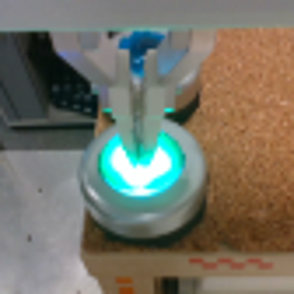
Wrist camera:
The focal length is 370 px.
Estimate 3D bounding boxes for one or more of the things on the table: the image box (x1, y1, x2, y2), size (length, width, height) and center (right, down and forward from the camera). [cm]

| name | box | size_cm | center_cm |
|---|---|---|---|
| round silver push light | [80, 119, 206, 238] | [6.5, 5.7, 4.0] | [-0.1, 2.1, 20.1] |

